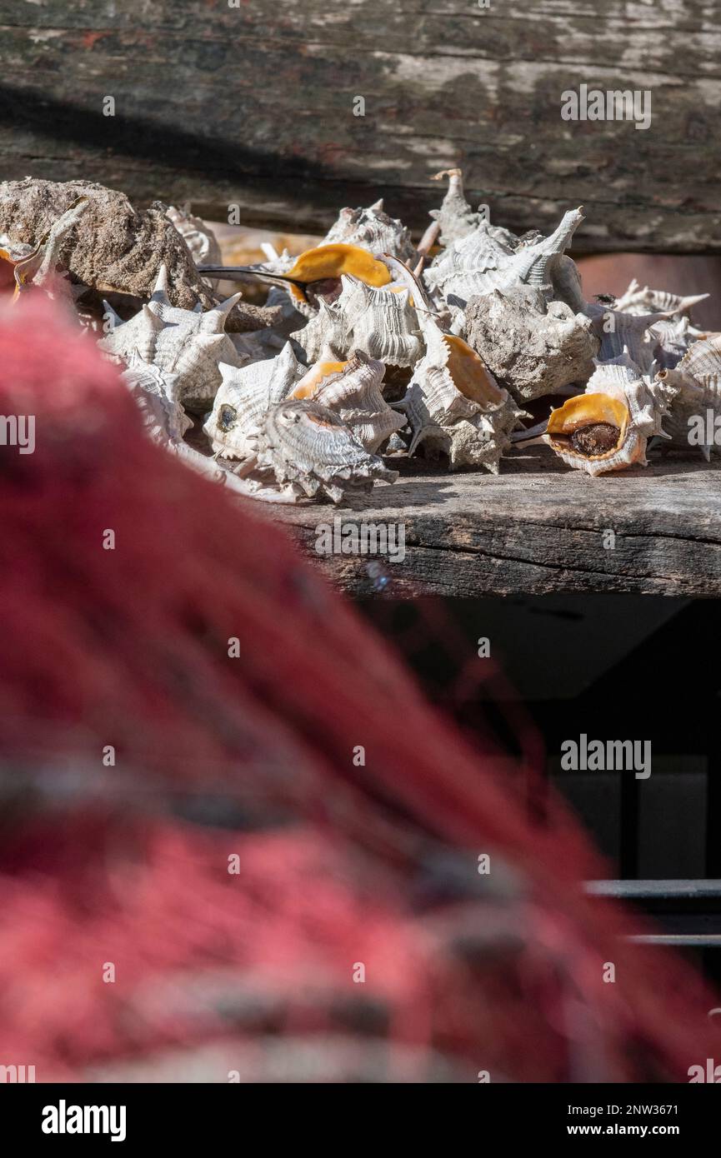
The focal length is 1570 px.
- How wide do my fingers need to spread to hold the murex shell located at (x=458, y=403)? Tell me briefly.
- Maybe 3.8 cm.
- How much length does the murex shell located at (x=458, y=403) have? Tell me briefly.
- 6.8 cm end to end.
